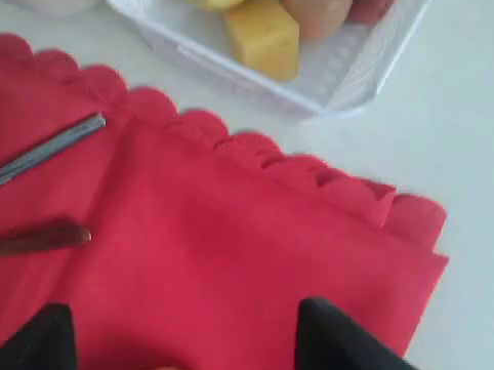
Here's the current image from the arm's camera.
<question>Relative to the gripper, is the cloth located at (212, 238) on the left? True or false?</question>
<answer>False</answer>
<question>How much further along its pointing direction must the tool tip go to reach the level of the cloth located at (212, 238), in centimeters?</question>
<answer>19.2 centimeters</answer>
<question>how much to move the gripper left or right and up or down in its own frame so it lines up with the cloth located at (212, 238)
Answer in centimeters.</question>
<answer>Right 2.2 centimeters, then down 6.3 centimeters</answer>
